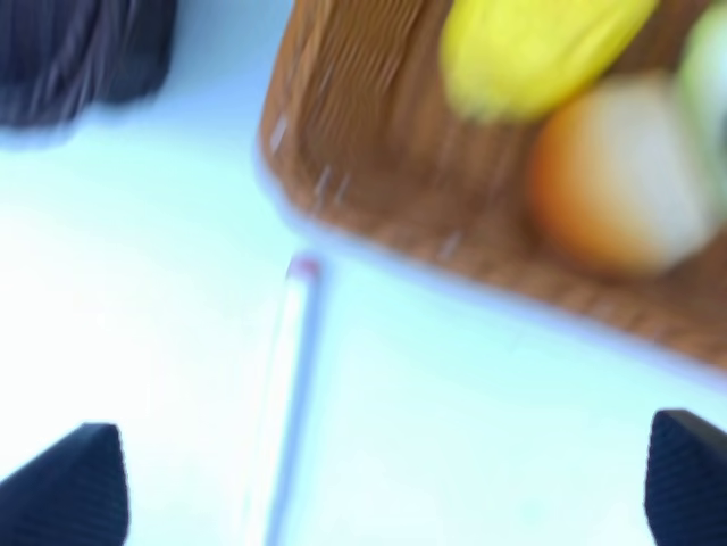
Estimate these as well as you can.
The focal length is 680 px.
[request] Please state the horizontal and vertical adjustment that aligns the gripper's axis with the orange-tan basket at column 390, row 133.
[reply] 0.008 meters to the right, 0.020 meters up
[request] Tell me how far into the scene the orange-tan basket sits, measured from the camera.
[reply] 0.290 meters
